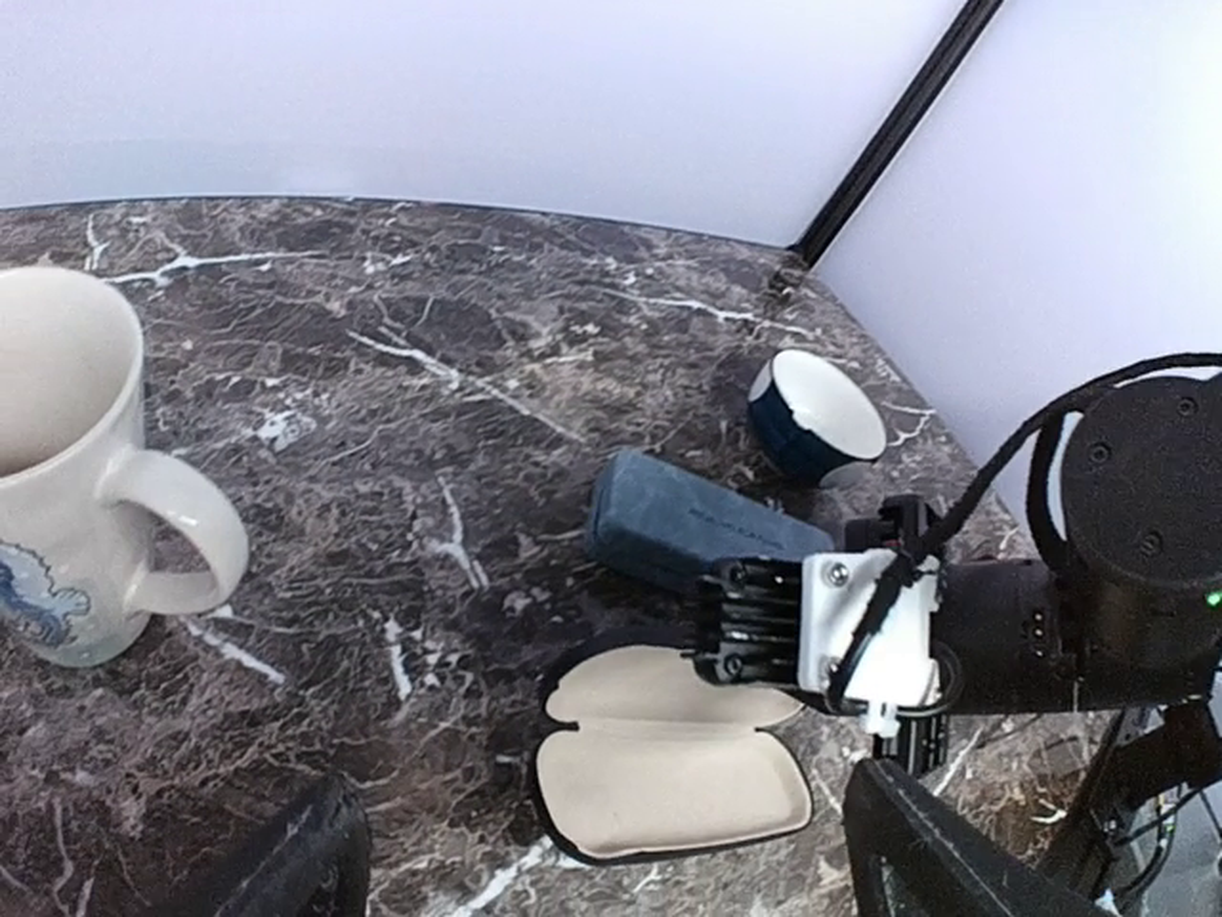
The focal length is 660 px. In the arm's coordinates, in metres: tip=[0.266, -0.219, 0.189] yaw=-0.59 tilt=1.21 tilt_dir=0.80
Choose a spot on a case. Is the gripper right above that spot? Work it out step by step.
Case: at (659, 768)
Where the gripper would land: (414, 890)
Error right in the picture: about 0.106 m
Error up in the picture: about 0.065 m
Picture right, in the arm's axes = (cos(yaw), sin(yaw)) = (cos(-0.59), sin(-0.59)) = (0.831, -0.556)
Picture up, in the arm's axes = (-sin(yaw), cos(yaw)) = (0.556, 0.831)
Move = error right * picture right + error up * picture up = 0.106 * (0.831, -0.556) + 0.065 * (0.556, 0.831) = (0.124, -0.005) m
New position = tip + move = (0.266, -0.219) + (0.124, -0.005) = (0.390, -0.224) m
Length of the move = sqrt(0.124^2 + (-0.005)^2) = 0.124 m
Lined up (within 0.02 m)? 0.124 >= 0.02, so no
